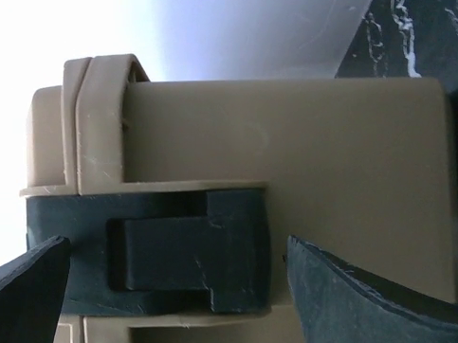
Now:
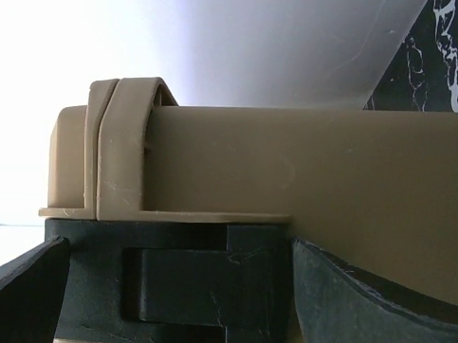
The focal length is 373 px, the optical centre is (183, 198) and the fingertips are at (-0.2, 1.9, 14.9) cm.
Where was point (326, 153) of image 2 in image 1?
[296, 118]
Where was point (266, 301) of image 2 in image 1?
[248, 261]
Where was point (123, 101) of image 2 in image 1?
[98, 78]
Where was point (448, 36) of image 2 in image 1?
[404, 8]
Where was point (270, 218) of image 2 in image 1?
[247, 183]
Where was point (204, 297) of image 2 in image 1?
[189, 262]
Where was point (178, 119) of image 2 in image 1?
[153, 94]
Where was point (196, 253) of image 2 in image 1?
[179, 221]
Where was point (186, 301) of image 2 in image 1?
[171, 268]
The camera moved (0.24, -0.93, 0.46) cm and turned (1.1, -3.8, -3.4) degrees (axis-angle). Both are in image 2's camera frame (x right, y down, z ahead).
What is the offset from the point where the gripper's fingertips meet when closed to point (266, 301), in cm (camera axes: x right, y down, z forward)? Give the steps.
Match in image 1: (248, 261)
Lens distortion: small
Corrected for the turn = (248, 261) rotated by (-1.1, 3.8, 3.4) degrees = (270, 274)
Disparity in y = 274 − 301 = -27 px
Pixels from centre = 274 − 198 = 76 px
Depth = (focal length × move down − pixels from centre × move ahead) / disparity = (373 × (-0.93) − 76 × 0.46) / (-27) = (-346.89 − 34.96) / (-27) = -381.85 / (-27) = 14.1 cm
Right of the camera = (x − centre x) × depth / focal length = (266 − 183) × 14.1 / 373 = 3.1 cm
Down from the camera = (y − centre y) × depth / focal length = (301 − 198) × 14.1 / 373 = 3.9 cm
Offset = (right, down, depth) − fingertips = (3.1, 3.9, 14.1) − (-0.2, 1.9, 14.9) = (3.3, 2.0, -0.8) cm
If I closed now, would that point be between the fingertips? maybe
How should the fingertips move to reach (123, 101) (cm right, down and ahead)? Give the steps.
Match in image 1: (98, 78)
Lens distortion: small
Corrected for the turn = (98, 78) rotated by (-1.1, 3.8, 3.4) degrees = (131, 83)
Disparity in y = 83 − 101 = -18 px
Pixels from centre = 83 − 198 = -115 px
Depth = (focal length × move down − pixels from centre × move ahead) / disparity = (373 × (-0.93) − (-115) × 0.46) / (-18) = (-346.89 − (-52.9)) / (-18) = -293.99 / (-18) = 16.3 cm
Right of the camera = (x − centre x) × depth / focal length = (123 − 183) × 16.3 / 373 = -2.6 cm
Down from the camera = (y − centre y) × depth / focal length = (101 − 198) × 16.3 / 373 = -4.2 cm
Offset = (right, down, depth) − fingertips = (-2.6, -4.2, 16.3) − (-0.2, 1.9, 14.9) = (-2.4, -6.1, 1.4) cm
If I closed now, would that point be between the fingertips? no
